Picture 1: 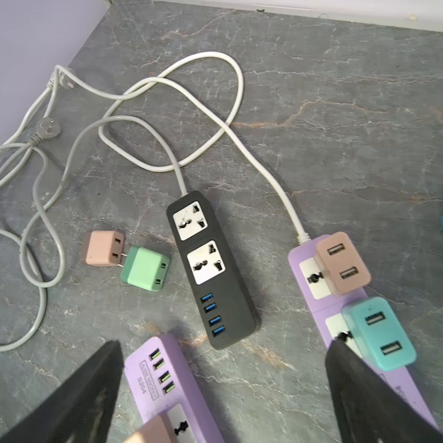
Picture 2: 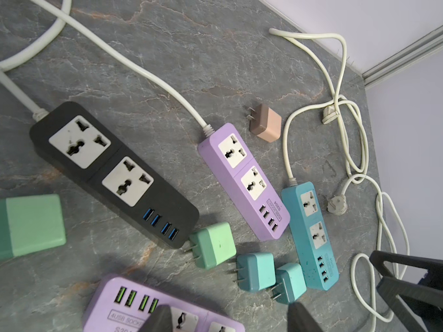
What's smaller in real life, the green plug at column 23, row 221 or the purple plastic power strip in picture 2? green plug
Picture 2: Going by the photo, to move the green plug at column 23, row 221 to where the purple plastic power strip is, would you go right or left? right
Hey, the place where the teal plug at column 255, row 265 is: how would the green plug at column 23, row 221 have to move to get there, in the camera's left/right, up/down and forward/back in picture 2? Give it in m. right 0.191, then down 0.065, then forward 0.112
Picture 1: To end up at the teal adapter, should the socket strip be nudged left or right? right
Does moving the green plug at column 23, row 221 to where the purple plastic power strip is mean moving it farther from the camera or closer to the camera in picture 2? farther
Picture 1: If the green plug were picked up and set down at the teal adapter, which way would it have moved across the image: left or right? right
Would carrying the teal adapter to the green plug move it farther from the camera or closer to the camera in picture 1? farther
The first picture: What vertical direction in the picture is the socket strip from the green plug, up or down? down
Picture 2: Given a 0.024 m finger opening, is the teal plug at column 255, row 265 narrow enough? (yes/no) No.
